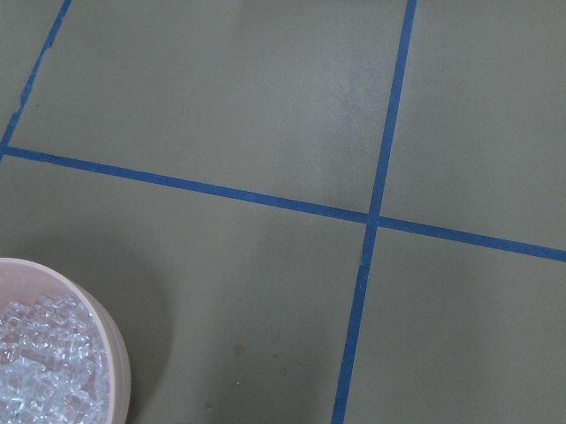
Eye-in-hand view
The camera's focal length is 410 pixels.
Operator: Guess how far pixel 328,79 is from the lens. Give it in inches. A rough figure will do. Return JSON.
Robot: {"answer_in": 17}
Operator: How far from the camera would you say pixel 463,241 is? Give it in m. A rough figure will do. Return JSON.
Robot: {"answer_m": 0.37}
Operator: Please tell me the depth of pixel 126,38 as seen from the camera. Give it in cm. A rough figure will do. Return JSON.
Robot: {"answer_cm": 47}
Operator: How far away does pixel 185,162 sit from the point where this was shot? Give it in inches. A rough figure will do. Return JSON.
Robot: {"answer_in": 17}
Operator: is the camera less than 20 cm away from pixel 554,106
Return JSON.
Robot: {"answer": false}
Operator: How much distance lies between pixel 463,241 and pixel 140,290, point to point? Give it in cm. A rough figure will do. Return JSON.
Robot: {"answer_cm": 30}
